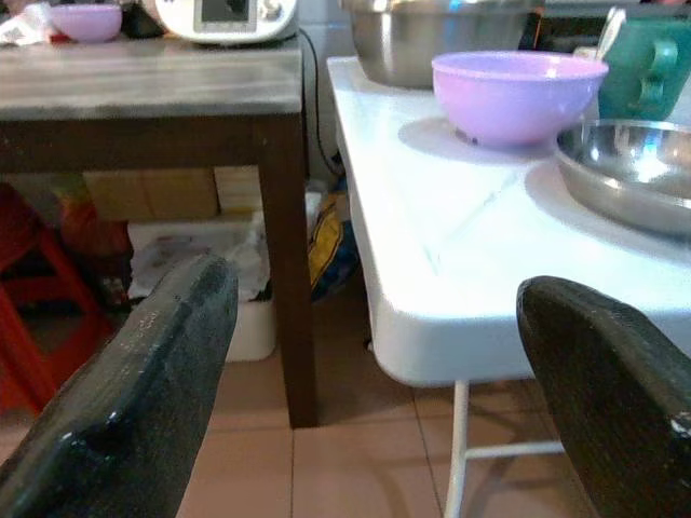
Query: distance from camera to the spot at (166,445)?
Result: 0.066m
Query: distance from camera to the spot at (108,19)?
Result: 0.897m
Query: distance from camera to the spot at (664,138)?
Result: 0.330m
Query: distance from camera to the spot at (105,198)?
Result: 1.073m
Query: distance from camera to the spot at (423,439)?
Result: 0.931m
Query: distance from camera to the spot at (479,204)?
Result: 0.290m
